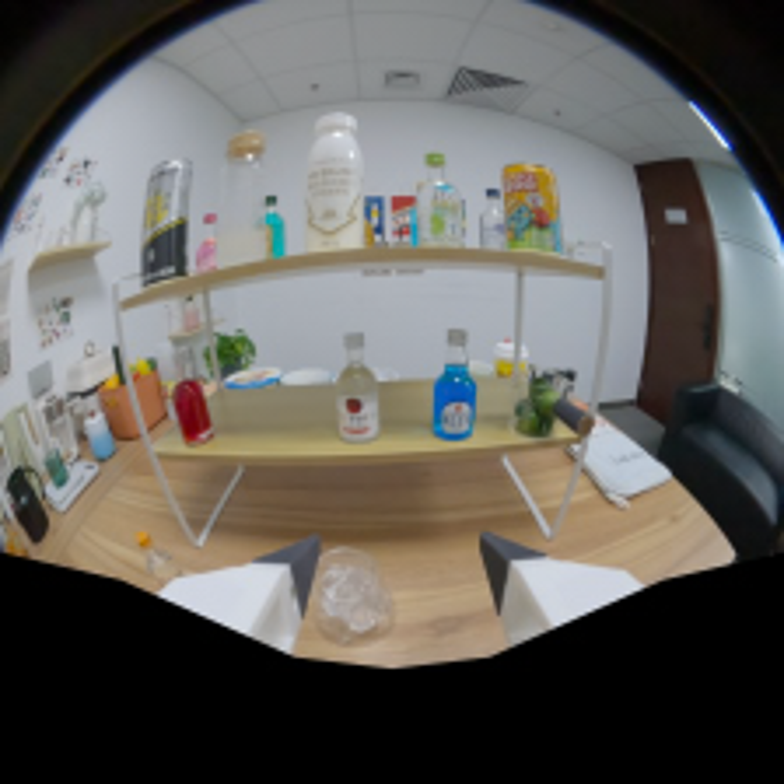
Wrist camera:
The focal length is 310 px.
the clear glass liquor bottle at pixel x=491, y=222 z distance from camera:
30.6 cm
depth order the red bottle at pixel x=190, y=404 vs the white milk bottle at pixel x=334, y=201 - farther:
the red bottle
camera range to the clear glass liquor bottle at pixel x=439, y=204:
21.2 cm
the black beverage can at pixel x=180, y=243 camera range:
21.6 cm
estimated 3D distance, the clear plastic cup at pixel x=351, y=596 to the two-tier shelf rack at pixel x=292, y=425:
19.0 cm
